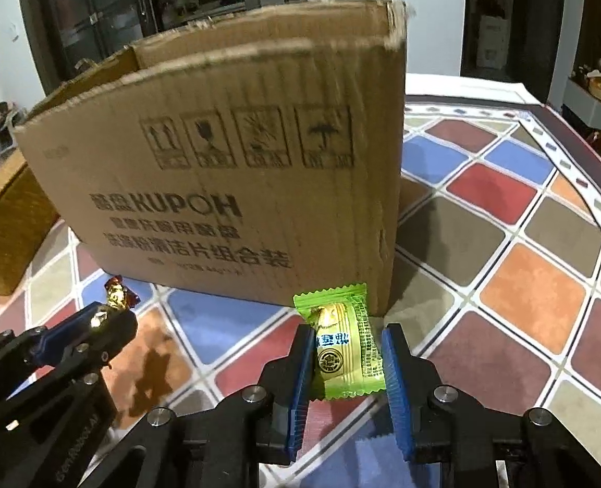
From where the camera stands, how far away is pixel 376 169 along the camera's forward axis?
4.04 inches

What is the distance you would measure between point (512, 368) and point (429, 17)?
126.0 centimetres

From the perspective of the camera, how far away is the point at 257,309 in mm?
202

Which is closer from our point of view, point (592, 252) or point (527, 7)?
point (592, 252)

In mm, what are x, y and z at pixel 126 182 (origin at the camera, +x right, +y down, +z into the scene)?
(-87, -30, 140)

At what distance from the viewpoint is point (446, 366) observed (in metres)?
0.153

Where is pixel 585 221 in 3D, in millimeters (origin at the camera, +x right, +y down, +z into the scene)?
(245, -21, 199)

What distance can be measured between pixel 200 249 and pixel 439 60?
1285 mm

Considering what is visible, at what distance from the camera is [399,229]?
228mm

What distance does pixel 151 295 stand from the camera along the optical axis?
224mm

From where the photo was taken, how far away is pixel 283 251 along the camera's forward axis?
0.150m

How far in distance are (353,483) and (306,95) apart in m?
0.164

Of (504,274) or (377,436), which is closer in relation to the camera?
(377,436)

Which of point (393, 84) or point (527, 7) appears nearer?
point (393, 84)

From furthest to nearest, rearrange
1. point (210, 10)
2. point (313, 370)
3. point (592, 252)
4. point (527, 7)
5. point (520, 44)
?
point (210, 10), point (520, 44), point (527, 7), point (592, 252), point (313, 370)

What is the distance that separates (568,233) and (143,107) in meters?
0.295

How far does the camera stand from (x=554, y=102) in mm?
1711

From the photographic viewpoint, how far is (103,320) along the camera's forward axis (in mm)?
148

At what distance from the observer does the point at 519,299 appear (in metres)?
0.170

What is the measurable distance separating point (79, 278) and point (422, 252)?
0.986 feet

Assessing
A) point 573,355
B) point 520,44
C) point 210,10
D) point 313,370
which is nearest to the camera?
point 313,370

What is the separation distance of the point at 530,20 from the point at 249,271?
328.0 centimetres

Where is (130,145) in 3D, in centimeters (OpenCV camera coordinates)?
(-7.4, -4.2, 12.0)
